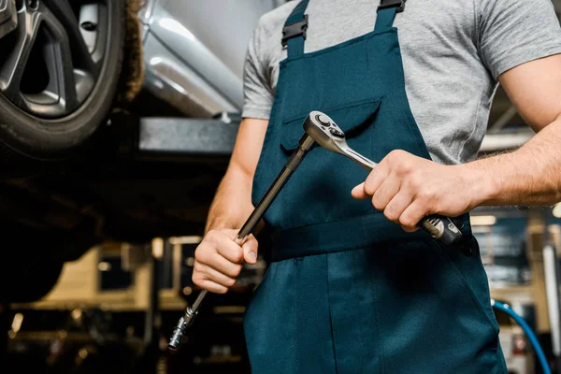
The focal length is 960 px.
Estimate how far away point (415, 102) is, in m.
1.532
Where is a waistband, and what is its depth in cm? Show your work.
Pixel: (347, 236)
Endpoints: (272, 245), (468, 222)
Span in pixels = sqrt((468 - 272)**2 + (245 - 222)**2) = 197 px
Physical span ~ 31.2 cm
Distance = focal length * physical span / span in pixels = 960 * 31.2 / 197 = 152.0 cm
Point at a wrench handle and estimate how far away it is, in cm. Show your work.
Pixel: (427, 222)
Endpoints: (344, 147), (457, 241)
Span in pixels = sqrt((457 - 344)**2 + (241 - 147)**2) = 147 px
Physical span ~ 20.0 cm
Distance = focal length * physical span / span in pixels = 960 * 20.0 / 147 = 130.6 cm
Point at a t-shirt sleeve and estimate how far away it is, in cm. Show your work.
Pixel: (256, 79)
Endpoints: (257, 25), (257, 118)
Span in pixels = 118 - 25 = 93 px
Physical span ~ 17.4 cm
Distance = focal length * physical span / span in pixels = 960 * 17.4 / 93 = 179.6 cm
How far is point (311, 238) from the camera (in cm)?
154.7
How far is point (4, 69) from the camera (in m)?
1.684
